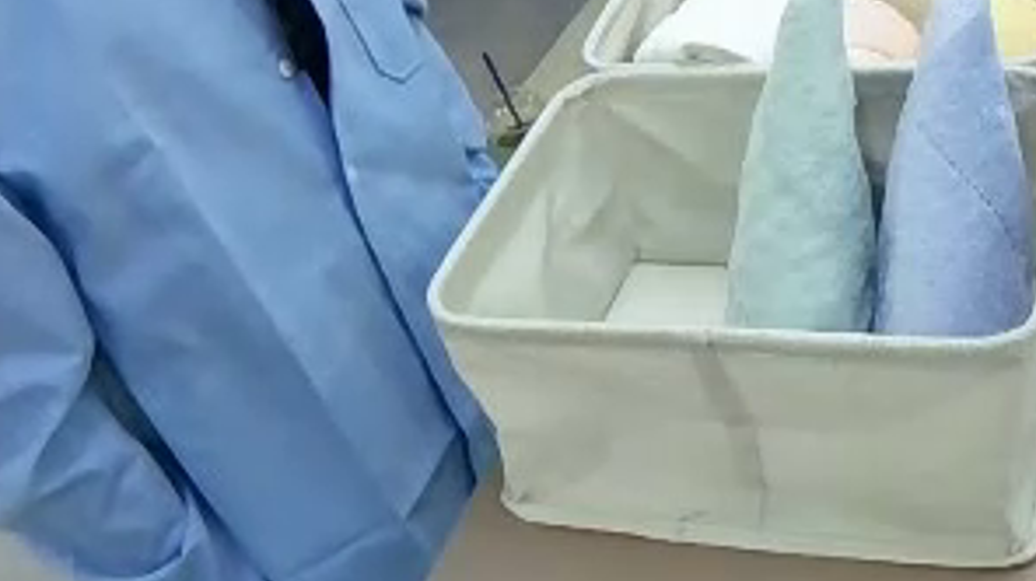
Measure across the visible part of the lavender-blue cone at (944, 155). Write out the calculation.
Actual size ~ 6.2 cm
Opposite edges: (894, 152), (1023, 160)
Size in pixels = sqrt((1023 - 894)**2 + (160 - 152)**2) = 129 px
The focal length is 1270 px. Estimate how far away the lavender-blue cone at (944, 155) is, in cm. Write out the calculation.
Depth = focal length * actual size / size in pixels = 1270 * 6.2 / 129 = 61.0 cm
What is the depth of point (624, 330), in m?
0.529
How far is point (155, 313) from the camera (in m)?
0.533
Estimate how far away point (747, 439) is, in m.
0.557
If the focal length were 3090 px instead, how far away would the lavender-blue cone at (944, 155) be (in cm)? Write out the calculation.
Depth = focal length * actual size / size in pixels = 3090 * 6.2 / 129 = 148.5 cm
